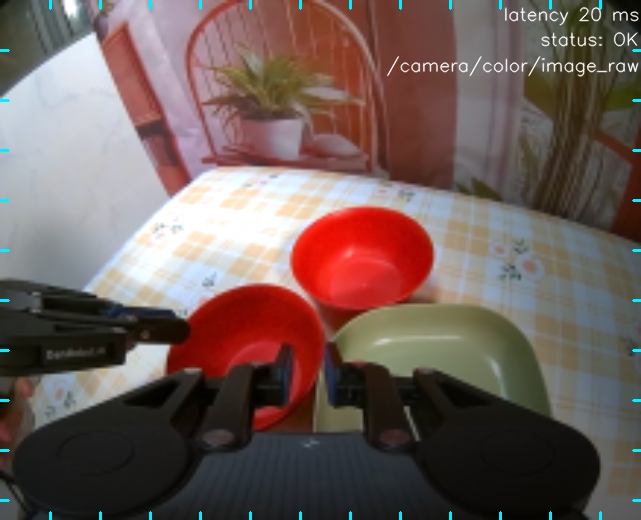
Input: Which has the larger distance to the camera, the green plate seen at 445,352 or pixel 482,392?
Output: green plate seen at 445,352
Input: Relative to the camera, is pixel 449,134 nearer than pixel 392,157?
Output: yes
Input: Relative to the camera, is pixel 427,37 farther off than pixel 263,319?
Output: yes
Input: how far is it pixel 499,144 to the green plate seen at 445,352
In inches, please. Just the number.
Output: 12.9
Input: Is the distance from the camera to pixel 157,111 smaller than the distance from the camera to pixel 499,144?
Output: no
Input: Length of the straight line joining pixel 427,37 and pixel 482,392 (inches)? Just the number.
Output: 16.4
